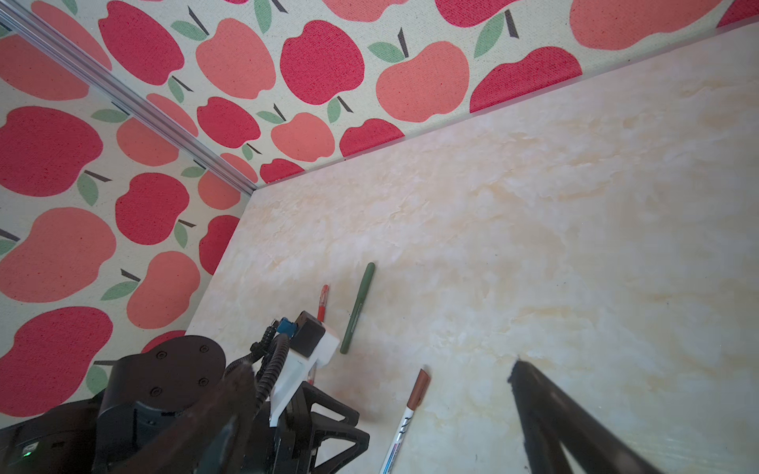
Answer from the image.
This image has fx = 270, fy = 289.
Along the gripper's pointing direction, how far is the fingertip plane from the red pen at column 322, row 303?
0.306 meters.
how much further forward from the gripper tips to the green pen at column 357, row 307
0.266 meters.
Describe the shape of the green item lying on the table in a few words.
Long, thin and straight
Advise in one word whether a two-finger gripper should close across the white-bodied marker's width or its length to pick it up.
Width
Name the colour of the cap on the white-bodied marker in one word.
Brown
